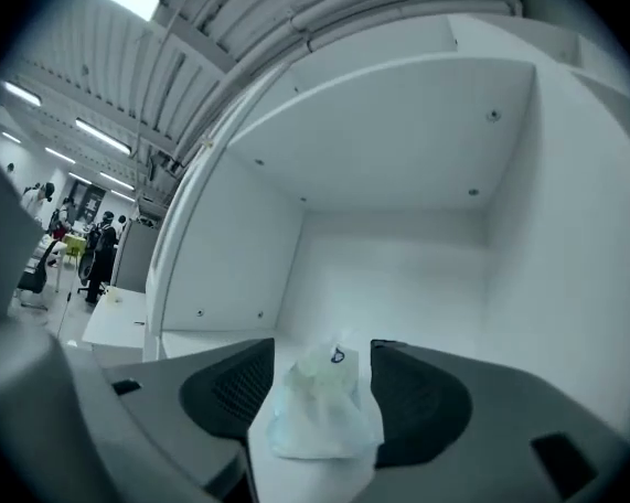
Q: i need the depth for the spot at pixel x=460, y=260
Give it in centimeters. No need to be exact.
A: 21 centimeters
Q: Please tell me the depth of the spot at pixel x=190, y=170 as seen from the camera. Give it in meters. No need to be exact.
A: 0.35 meters
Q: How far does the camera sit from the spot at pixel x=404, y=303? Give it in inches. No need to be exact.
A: 10 inches
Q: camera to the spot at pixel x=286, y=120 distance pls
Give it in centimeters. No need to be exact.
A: 18 centimeters
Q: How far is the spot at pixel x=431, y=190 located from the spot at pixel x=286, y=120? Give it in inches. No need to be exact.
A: 9 inches
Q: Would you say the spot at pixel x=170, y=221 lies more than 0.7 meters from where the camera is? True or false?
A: False
